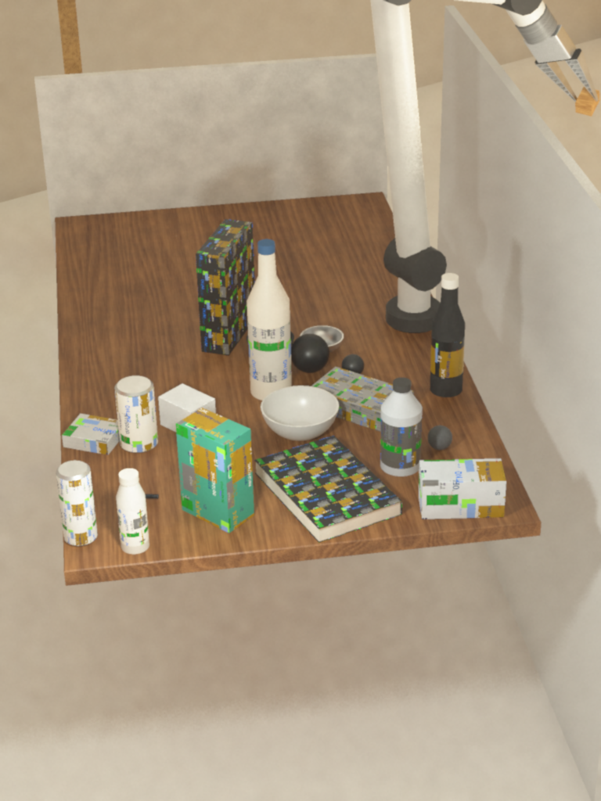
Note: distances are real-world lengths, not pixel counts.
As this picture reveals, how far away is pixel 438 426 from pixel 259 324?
36.8 centimetres

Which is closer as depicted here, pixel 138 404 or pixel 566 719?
pixel 138 404

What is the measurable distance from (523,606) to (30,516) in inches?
47.04

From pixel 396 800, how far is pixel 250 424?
757 millimetres

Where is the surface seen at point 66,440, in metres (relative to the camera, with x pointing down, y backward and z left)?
(0.069, -2.652, 0.407)

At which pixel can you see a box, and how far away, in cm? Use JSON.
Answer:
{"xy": [462, 489], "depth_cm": 243.2}

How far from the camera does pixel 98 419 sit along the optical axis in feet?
8.823

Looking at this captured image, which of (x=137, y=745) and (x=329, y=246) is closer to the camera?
(x=137, y=745)

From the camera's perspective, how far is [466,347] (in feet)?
11.412

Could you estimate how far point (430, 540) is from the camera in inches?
96.03

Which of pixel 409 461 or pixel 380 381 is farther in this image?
pixel 380 381

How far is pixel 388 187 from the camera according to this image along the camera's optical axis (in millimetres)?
5213

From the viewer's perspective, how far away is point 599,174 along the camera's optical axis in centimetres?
527.0

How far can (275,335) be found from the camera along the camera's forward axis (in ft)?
8.896

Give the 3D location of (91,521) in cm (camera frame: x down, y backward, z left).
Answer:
(19.1, -240.2, 33.0)

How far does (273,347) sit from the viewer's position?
2.724m

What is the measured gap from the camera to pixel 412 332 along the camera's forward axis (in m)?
2.982

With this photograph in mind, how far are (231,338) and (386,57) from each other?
0.610 meters
